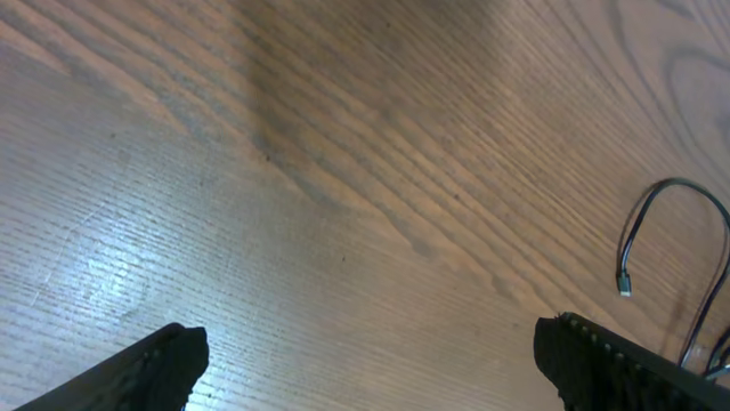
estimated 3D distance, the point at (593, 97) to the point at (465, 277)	6.9in.
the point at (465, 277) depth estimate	11.3in.
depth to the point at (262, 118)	8.5in.
